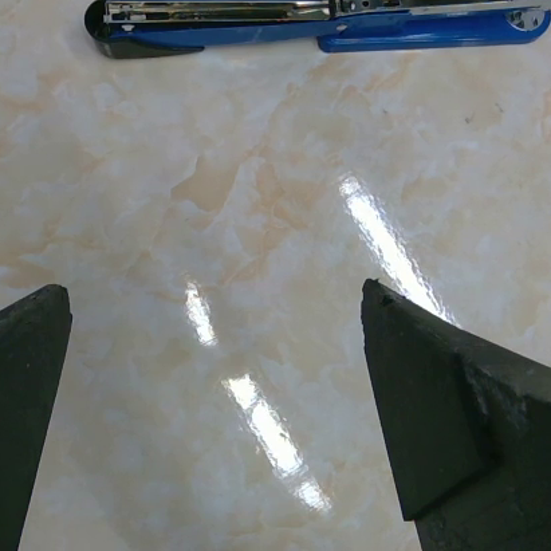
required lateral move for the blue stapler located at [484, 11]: right
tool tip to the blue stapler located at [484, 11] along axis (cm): 21.9
